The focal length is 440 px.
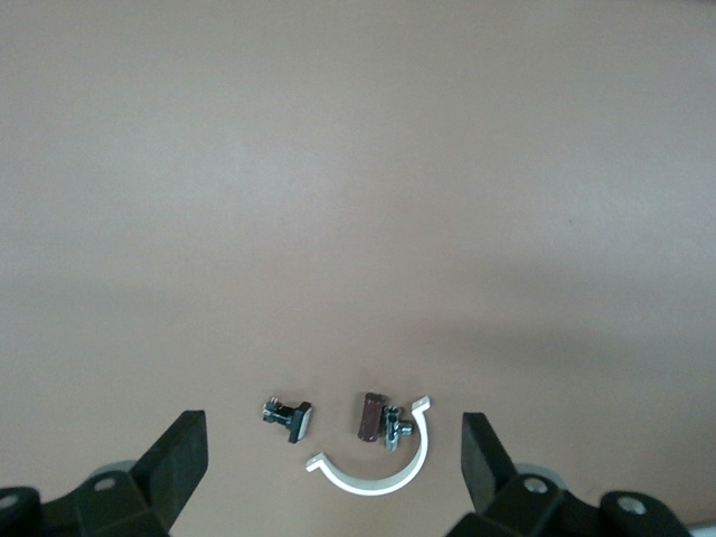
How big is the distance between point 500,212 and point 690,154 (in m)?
0.249

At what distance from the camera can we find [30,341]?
0.631m

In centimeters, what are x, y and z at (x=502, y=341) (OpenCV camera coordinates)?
(19.4, 9.4, 59.4)

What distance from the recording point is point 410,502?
0.630 m

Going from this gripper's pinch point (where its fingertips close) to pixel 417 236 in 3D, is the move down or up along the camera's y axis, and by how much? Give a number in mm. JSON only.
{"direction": "up", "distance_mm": 111}

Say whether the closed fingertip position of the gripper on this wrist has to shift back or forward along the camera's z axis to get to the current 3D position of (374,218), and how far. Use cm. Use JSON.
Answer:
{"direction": "forward", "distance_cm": 41.8}

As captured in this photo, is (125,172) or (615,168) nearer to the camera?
(615,168)

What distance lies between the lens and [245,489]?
0.641 m

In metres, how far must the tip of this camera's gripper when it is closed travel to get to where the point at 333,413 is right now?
0.476

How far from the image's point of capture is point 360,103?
1.853ft

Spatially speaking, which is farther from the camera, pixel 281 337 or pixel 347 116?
pixel 281 337

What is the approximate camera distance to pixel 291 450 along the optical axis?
2.066ft

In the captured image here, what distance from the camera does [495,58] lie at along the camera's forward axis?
54.9 cm

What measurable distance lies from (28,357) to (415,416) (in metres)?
0.572

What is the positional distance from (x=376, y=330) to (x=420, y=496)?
25.5cm

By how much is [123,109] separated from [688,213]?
0.762 metres

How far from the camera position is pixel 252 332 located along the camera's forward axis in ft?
2.006

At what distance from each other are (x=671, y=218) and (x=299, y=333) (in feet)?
1.703

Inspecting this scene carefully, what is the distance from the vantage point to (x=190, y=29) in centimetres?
56.4

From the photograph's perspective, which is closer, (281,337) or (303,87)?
(303,87)

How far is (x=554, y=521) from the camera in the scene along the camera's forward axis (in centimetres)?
9.4

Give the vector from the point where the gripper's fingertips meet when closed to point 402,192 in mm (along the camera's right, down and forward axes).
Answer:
(64, -169, 412)

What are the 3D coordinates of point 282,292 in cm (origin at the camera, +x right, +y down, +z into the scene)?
(-11.0, 2.7, 60.2)

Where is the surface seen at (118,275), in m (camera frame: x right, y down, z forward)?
(-0.346, 0.003, 0.612)

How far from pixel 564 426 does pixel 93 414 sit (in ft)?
2.247
